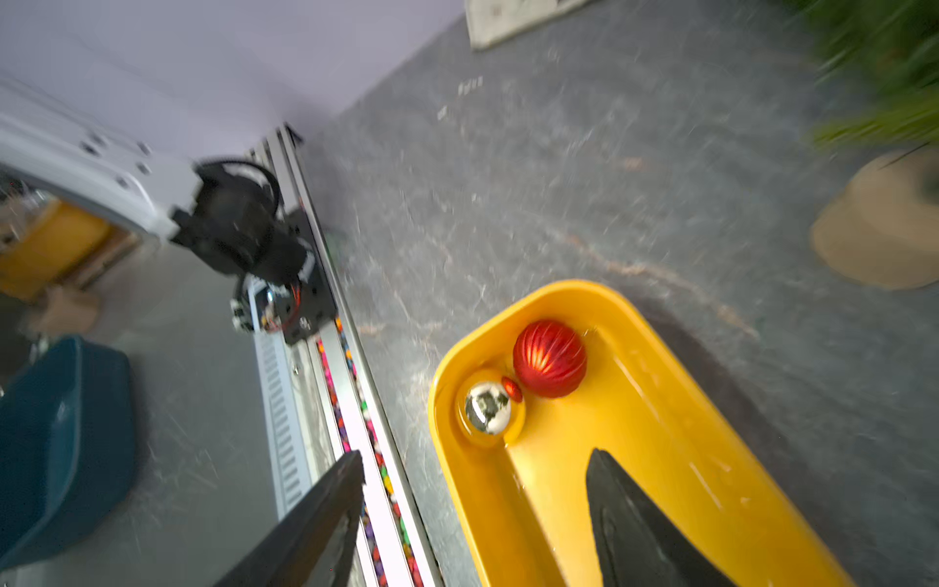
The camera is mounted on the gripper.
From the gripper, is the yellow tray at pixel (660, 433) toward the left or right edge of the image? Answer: Right
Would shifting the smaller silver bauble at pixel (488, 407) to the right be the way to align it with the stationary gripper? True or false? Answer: False
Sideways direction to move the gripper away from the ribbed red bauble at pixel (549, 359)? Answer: Left
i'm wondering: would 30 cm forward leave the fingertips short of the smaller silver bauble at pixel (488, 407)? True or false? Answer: False
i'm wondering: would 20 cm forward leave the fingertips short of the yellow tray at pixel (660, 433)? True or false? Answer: False
